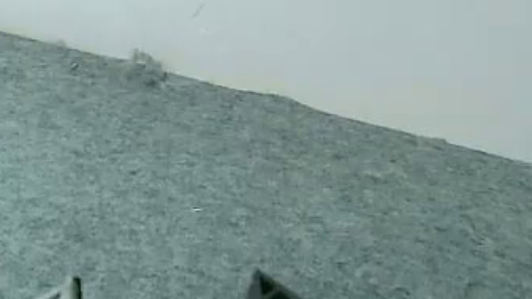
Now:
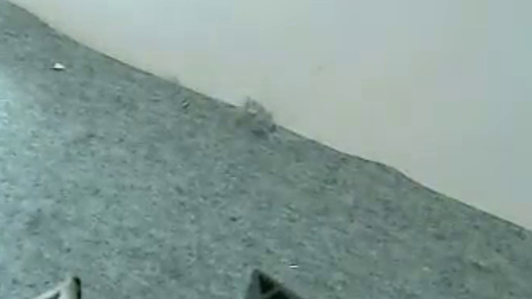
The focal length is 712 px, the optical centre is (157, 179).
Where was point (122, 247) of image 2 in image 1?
[23, 220]
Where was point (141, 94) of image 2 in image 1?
[28, 62]
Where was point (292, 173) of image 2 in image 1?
[188, 118]
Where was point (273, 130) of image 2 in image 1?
[164, 78]
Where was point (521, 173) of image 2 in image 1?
[405, 82]
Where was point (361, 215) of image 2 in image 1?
[259, 148]
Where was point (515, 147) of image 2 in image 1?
[395, 59]
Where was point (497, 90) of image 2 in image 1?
[370, 6]
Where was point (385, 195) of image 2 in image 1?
[281, 125]
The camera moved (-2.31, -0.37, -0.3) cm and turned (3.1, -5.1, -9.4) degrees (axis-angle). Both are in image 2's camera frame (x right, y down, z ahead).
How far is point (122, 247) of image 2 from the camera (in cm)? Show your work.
In image 1: (23, 220)
Lens distortion: small
With the camera's turn undone = (23, 220) rotated by (-3.1, 5.1, 9.4) degrees = (79, 241)
Parallax in x = 79 - 122 = -43 px
Pixels from centre = 79 - 157 = -78 px
Depth = (focal length * move right - pixels from centre * move ahead) / parallax = (712 * (-2.31) - (-78) * (-0.3)) / (-43) = (-1644.72 - 23.4) / (-43) = -1668.12 / (-43) = 38.8 cm
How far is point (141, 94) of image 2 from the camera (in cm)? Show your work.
In image 1: (28, 62)
Lens distortion: small
With the camera's turn undone = (28, 62) rotated by (-3.1, 5.1, 9.4) degrees = (110, 88)
Parallax in x = 110 - 141 = -31 px
Pixels from centre = 110 - 157 = -47 px
Depth = (focal length * move right - pixels from centre * move ahead) / parallax = (712 * (-2.31) - (-47) * (-0.3)) / (-31) = (-1644.72 - 14.1) / (-31) = -1658.82 / (-31) = 53.5 cm
